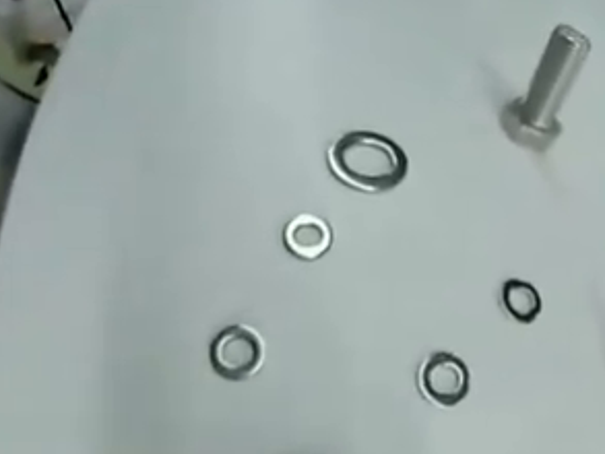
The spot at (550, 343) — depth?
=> 5.6 in.
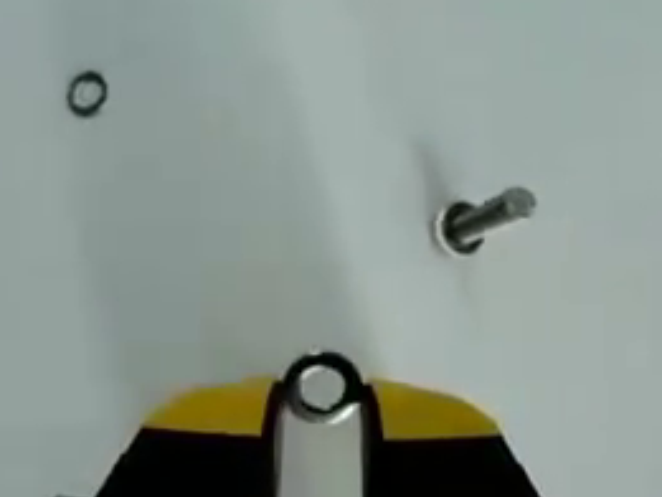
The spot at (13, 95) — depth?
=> 7.3 in.
